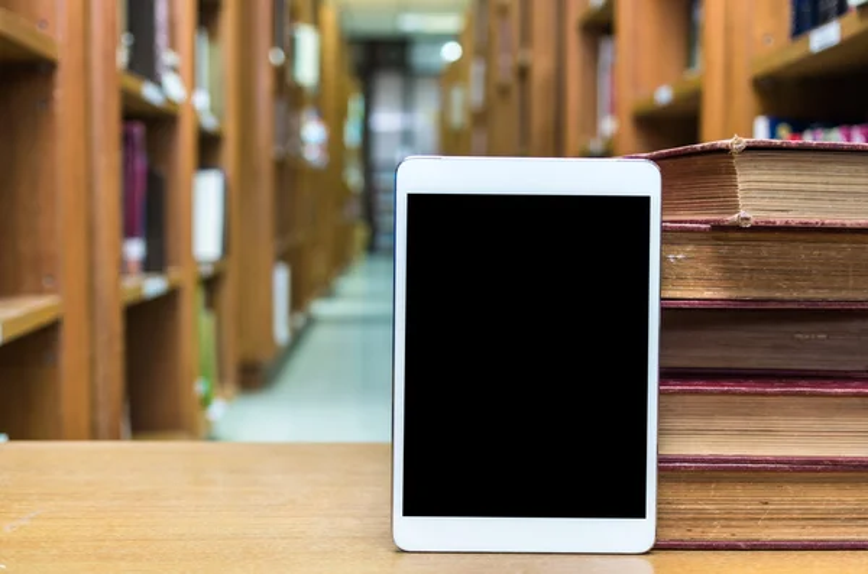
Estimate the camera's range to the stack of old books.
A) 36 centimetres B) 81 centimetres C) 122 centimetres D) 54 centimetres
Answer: B
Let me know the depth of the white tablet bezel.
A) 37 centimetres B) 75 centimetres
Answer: B
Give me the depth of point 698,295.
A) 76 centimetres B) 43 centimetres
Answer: A
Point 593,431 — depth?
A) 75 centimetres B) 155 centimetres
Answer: A
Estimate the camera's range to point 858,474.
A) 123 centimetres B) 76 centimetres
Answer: B
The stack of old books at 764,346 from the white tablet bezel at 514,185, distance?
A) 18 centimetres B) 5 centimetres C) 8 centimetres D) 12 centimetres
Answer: A
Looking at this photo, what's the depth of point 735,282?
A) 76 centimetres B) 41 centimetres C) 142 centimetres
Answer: A
